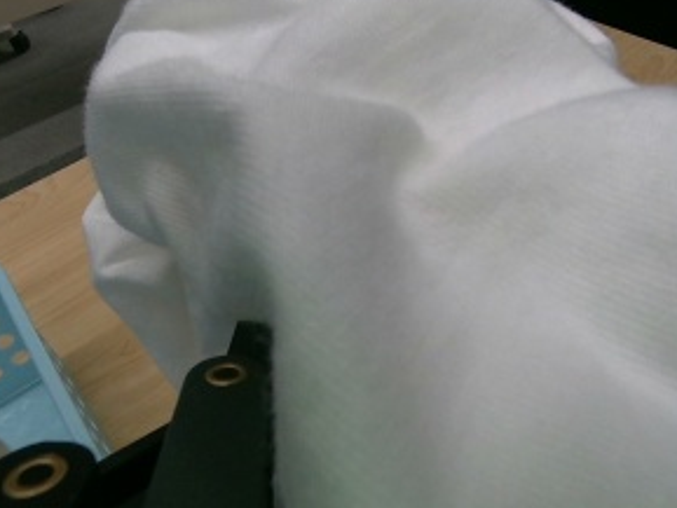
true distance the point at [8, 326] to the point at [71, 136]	137.8 cm
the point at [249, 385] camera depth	7.3 cm
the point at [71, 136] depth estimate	142.5 cm
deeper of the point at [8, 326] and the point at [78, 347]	the point at [78, 347]
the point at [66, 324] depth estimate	29.7 cm
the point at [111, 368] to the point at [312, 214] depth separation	20.4 cm
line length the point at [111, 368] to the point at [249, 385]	23.9 cm
